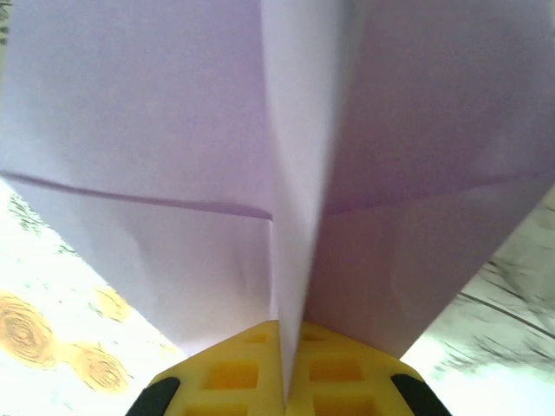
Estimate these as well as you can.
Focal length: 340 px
is the camera less than 5.8 cm away from the spot at pixel (x=257, y=247)
(Y/N)
Answer: N
Which is further into the scene, the spot at pixel (x=42, y=282) or the spot at pixel (x=397, y=48)?
Answer: spot at pixel (x=42, y=282)
At what distance from the camera does the spot at pixel (x=434, y=350) appear, in centimeters? Number only.
Answer: 10.0
Verify: the spot at pixel (x=517, y=354) has smaller depth from the camera than the spot at pixel (x=473, y=34). (Y/N)
Answer: N
